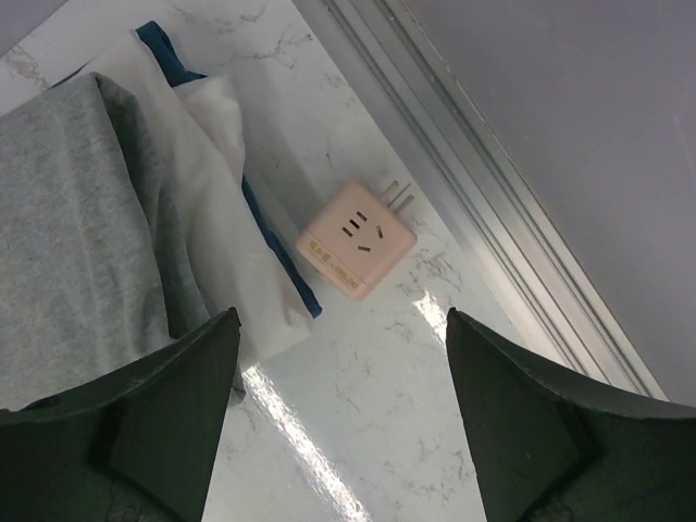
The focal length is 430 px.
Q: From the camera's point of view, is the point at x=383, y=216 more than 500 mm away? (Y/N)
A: N
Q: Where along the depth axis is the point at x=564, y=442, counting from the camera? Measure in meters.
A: 0.069 m
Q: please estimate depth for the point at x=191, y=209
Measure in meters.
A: 0.249 m
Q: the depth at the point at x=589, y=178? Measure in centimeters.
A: 24.3 cm
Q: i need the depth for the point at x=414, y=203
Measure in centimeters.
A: 31.1 cm
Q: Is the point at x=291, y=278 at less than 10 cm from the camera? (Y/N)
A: N
